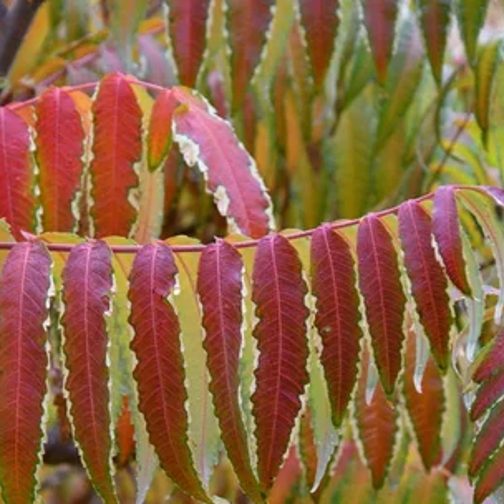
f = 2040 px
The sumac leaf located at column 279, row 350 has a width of 1.8 cm.
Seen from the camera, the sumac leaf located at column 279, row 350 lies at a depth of 75.2 cm.
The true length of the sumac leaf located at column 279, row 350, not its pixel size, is 9.2 cm.
